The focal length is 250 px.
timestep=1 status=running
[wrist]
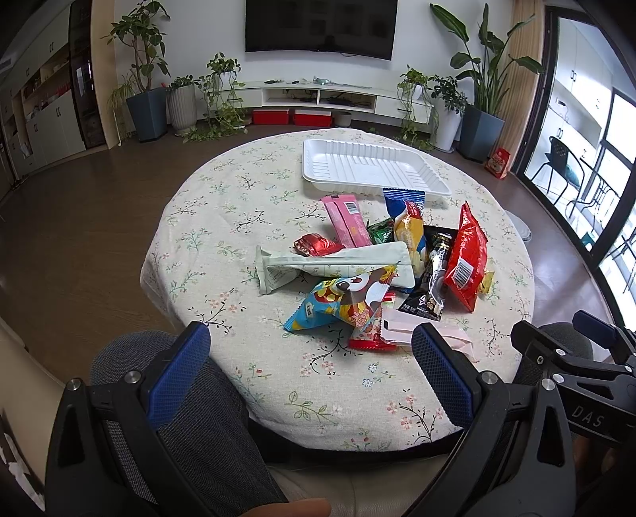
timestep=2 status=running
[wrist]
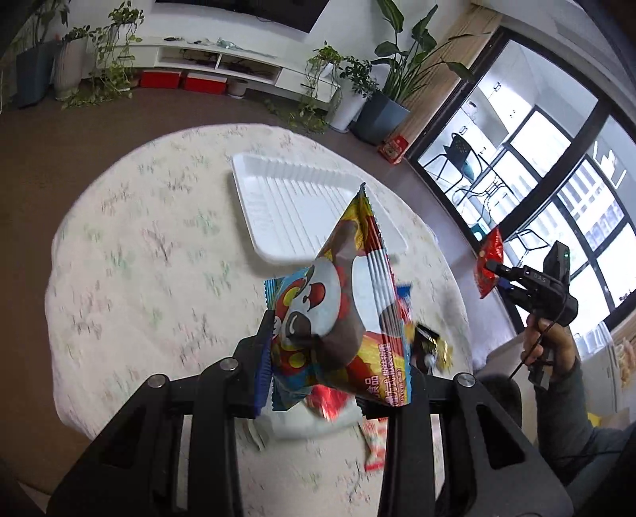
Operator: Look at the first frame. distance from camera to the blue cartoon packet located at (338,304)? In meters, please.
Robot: 0.195
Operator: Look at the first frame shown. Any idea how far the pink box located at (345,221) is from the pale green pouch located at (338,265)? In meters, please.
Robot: 0.079
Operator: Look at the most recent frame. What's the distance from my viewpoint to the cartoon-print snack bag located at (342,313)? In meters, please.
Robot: 0.077
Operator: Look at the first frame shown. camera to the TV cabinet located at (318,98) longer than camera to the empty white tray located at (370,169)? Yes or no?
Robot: yes
